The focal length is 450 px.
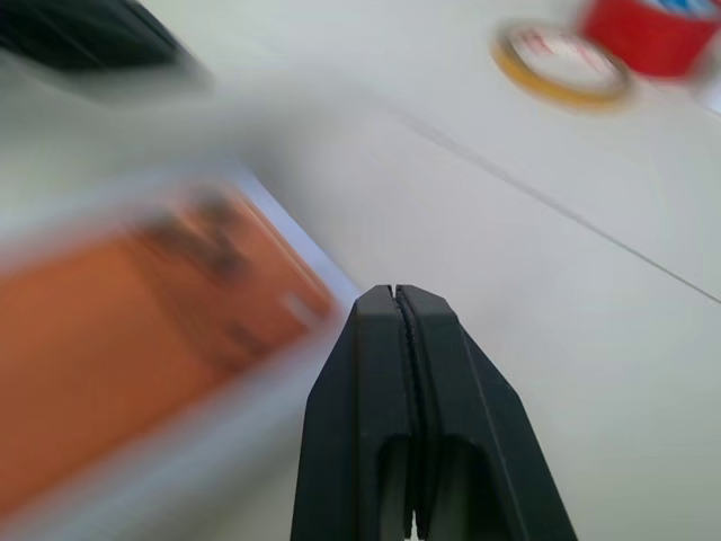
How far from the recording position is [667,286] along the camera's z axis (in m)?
0.224

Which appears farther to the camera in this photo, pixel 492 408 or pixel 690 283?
pixel 690 283

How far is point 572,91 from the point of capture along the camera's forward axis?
1.076ft

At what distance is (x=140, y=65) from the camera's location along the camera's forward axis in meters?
0.130

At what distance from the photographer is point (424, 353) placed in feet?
0.228

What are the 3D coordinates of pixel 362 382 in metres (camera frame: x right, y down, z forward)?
(0.001, 0.016, 0.064)

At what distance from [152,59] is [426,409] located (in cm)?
12.7

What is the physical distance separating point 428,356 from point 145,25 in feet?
0.419

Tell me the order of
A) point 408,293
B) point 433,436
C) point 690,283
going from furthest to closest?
point 690,283
point 408,293
point 433,436

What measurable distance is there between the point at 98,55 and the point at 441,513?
0.144 m

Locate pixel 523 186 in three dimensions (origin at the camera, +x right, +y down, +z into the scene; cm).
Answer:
(9.9, -4.9, 26.0)

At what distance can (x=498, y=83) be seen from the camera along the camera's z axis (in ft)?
1.109

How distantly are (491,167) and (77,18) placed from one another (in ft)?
0.709

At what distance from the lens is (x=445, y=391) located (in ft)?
0.207

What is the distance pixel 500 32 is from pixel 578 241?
258 millimetres

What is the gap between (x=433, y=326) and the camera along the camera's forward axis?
0.074 meters

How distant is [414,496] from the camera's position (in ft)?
0.208

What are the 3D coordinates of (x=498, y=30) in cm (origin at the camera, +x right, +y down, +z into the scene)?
(13.0, -21.7, 40.0)

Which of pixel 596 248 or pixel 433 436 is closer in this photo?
pixel 433 436

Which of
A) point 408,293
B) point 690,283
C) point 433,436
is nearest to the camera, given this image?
point 433,436

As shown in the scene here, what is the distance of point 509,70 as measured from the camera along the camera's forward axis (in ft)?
1.120
